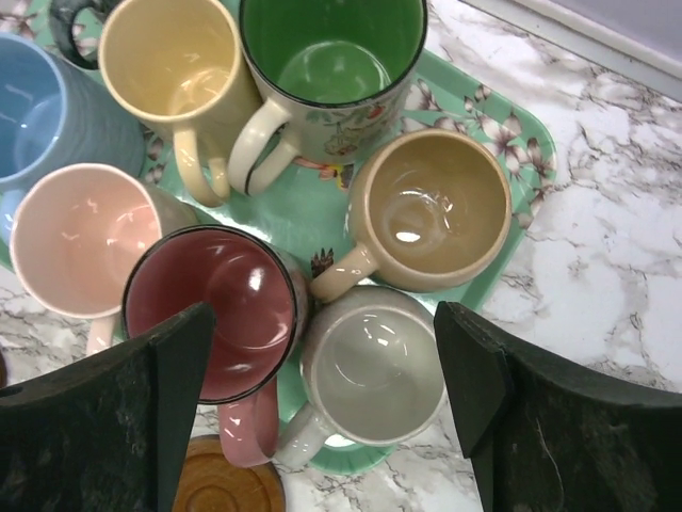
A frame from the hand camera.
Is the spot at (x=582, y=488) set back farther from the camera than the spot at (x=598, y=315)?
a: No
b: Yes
a
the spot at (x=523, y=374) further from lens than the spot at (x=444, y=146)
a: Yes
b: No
b
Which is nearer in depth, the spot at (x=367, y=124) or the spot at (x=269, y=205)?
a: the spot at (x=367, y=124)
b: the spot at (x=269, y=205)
a
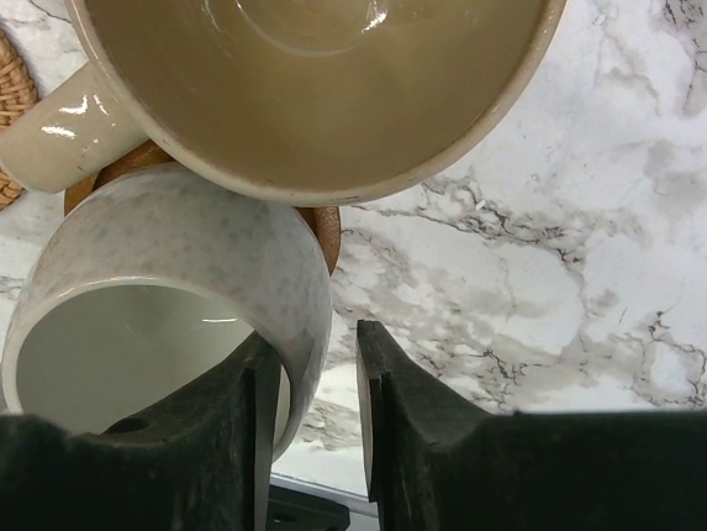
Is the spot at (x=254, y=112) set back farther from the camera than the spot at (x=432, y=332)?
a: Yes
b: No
b
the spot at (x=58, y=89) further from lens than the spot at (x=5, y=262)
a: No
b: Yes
a
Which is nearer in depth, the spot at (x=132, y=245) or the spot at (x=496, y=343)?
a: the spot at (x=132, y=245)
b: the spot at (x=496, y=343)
a
